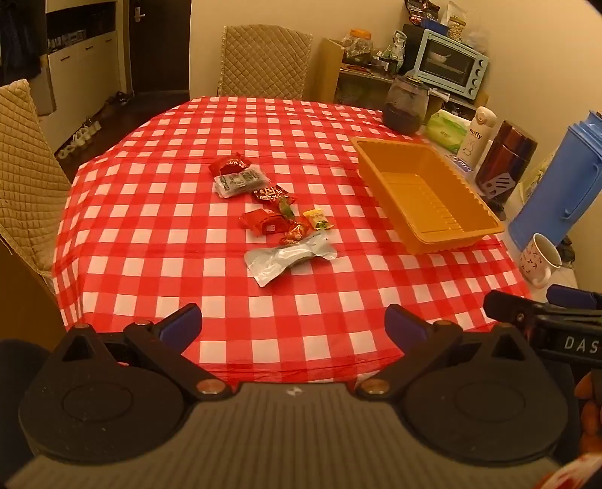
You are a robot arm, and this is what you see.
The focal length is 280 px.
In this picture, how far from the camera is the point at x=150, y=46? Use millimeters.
2243 mm

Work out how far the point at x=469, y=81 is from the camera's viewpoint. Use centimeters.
114.2 cm

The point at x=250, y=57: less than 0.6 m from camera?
no

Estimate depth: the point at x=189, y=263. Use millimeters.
337 mm

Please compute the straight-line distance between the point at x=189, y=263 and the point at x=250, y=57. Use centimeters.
117.6 cm

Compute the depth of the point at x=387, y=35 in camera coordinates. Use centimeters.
121.9 cm

